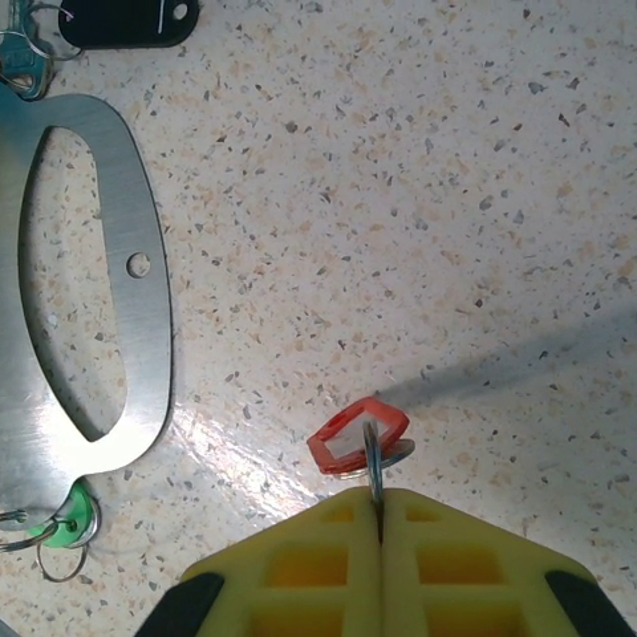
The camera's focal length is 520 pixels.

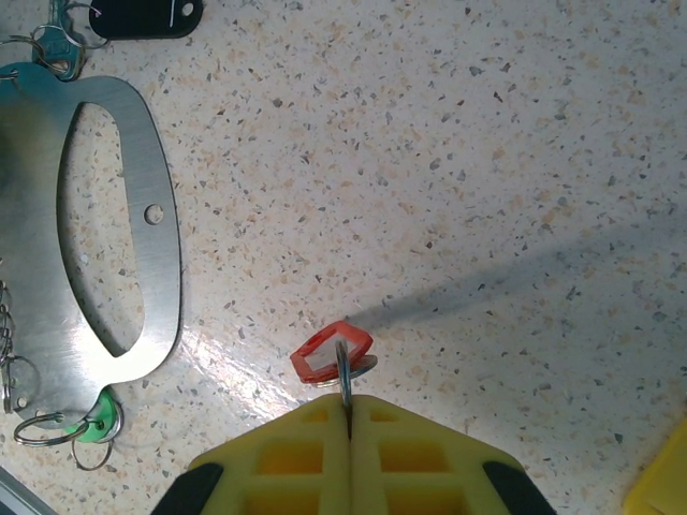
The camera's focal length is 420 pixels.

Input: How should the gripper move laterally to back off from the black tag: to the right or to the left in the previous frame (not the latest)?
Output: right
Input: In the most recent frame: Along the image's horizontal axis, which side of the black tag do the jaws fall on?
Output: right
